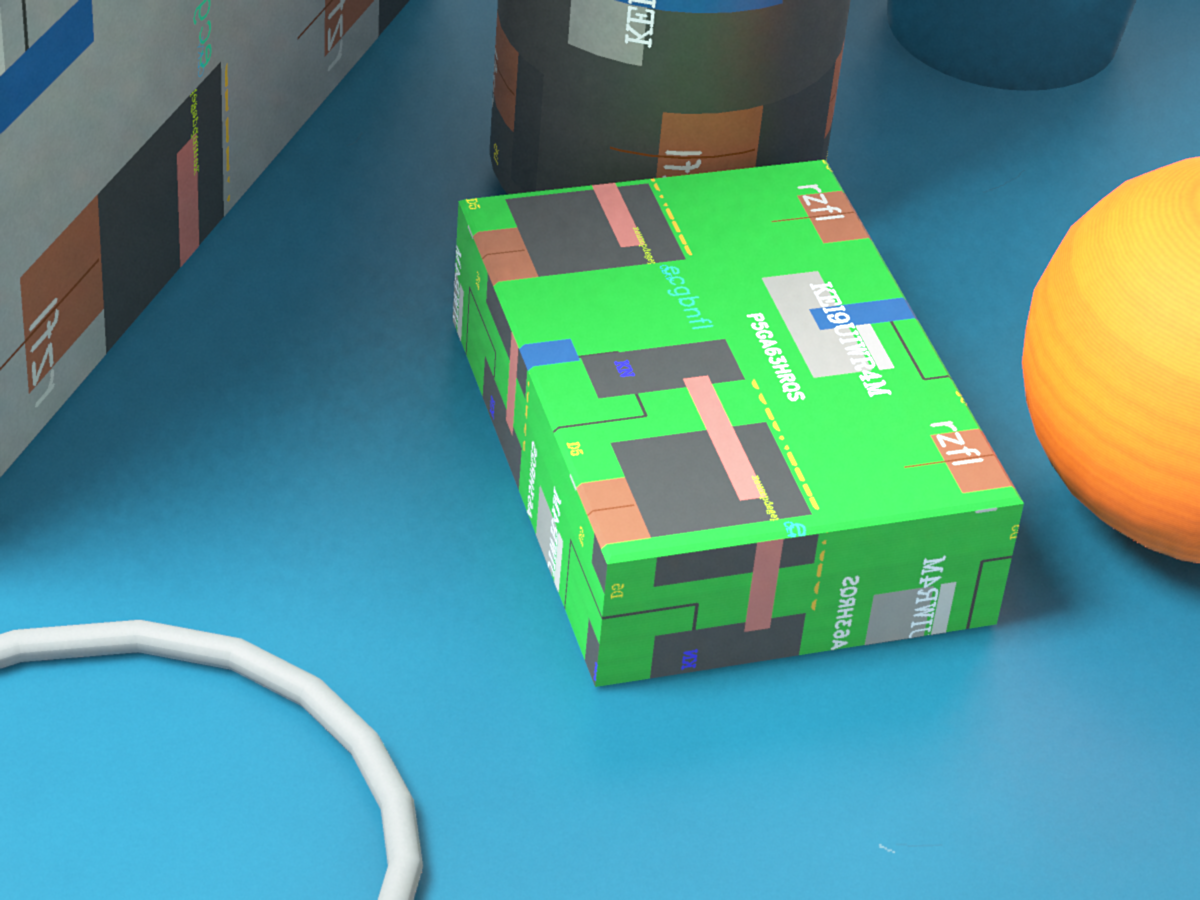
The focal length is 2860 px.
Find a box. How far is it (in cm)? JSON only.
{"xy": [727, 421], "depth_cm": 44.2}
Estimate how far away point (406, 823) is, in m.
0.406
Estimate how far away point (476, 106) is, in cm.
55.0
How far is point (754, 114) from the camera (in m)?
0.492
